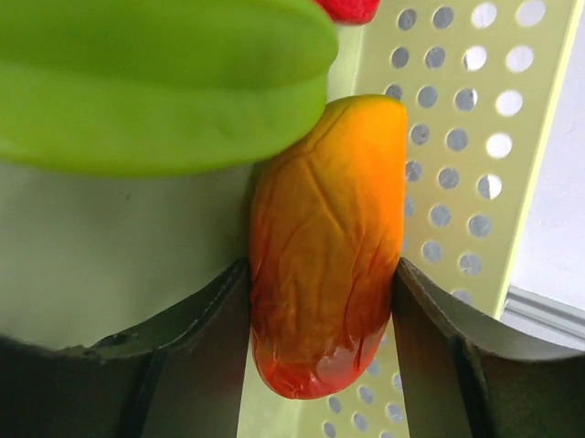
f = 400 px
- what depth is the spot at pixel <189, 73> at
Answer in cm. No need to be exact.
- 7 cm
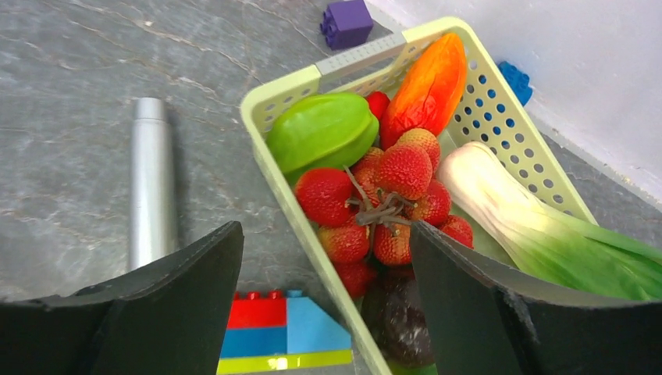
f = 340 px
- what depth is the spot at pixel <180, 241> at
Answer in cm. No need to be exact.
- 27 cm
